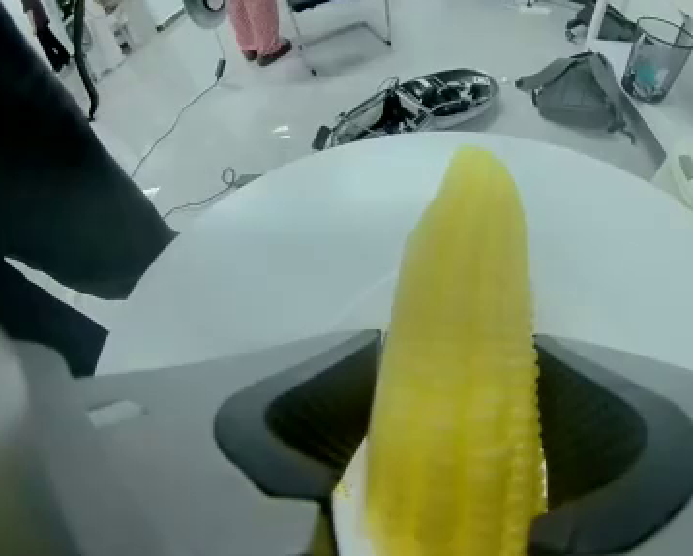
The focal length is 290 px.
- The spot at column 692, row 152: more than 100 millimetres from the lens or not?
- Yes.
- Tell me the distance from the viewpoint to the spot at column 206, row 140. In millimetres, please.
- Looks like 1405 millimetres.
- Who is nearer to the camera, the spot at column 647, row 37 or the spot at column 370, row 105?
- The nearer one is the spot at column 647, row 37.
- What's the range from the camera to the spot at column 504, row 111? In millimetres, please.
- Depth: 901 millimetres.
